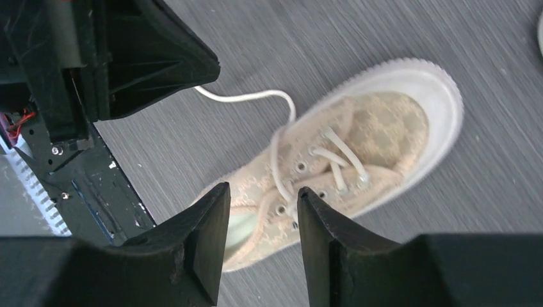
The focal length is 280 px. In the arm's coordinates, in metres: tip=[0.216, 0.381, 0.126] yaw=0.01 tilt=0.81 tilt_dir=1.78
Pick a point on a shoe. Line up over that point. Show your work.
Shoe: at (372, 139)
Where the gripper would land: (278, 176)
Error right in the picture: about 0.067 m
Error up in the picture: about 0.026 m
Picture right, in the arm's axes = (cos(yaw), sin(yaw)) = (cos(0.01), sin(0.01)) = (1.000, 0.010)
Picture up, in the arm's axes = (-sin(yaw), cos(yaw)) = (-0.010, 1.000)
Move = error right * picture right + error up * picture up = 0.067 * (1.000, 0.010) + 0.026 * (-0.010, 1.000) = (0.067, 0.027) m
New position = tip + move = (0.216, 0.381) + (0.067, 0.027) = (0.283, 0.408) m
Length of the move = sqrt(0.067^2 + 0.027^2) = 0.072 m
Lined up to begin with (within 0.02 m)? 0.072 >= 0.02, so no
